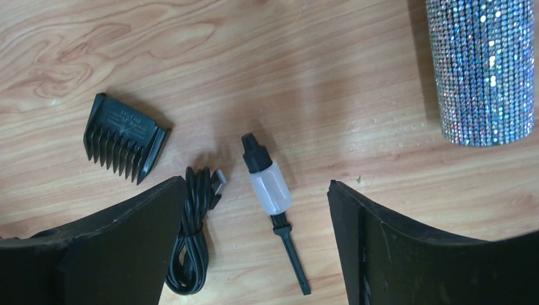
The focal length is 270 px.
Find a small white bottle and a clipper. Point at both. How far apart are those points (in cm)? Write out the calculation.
Small white bottle: at (266, 178), depth ≈ 16.7 cm
Clipper: at (126, 138), depth ≈ 17.5 cm
Gap in the image plane ≈ 9.4 cm
Depth gap = 17.5 − 16.7 = 0.8 cm
Total distance = √(gap in the image plane² + depth gap²) = √(9.4² + 0.8²) = 9.4 cm
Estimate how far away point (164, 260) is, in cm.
12.0
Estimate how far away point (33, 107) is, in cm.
18.3
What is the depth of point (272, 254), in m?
0.210
